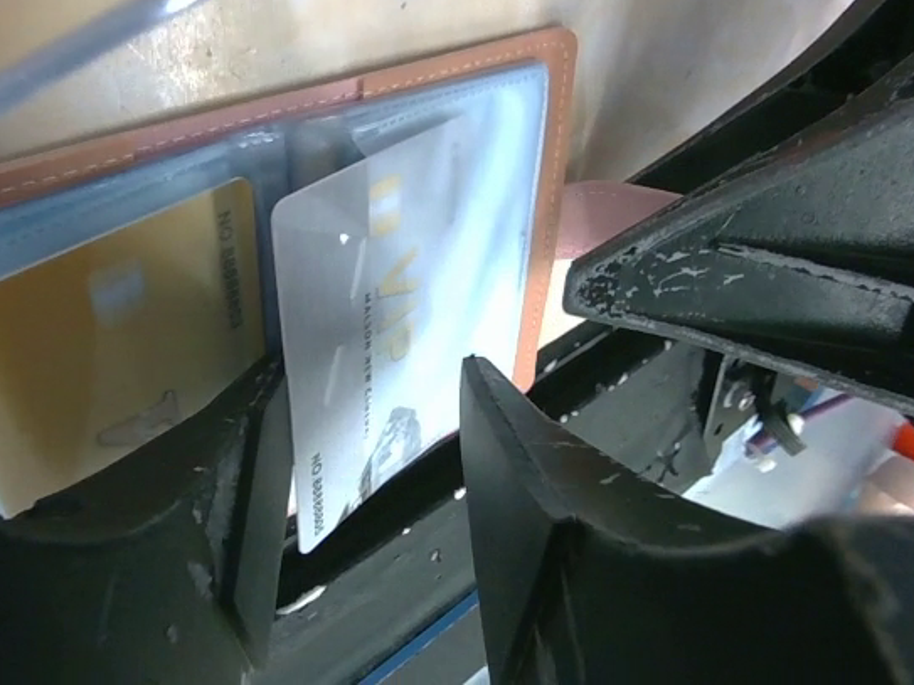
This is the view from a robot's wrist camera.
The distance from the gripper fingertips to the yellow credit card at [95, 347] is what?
Approximately 0.054 m
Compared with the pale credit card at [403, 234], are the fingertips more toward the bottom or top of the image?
Bottom
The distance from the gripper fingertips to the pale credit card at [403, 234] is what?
Approximately 0.029 m
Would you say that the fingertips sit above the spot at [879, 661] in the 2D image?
Yes
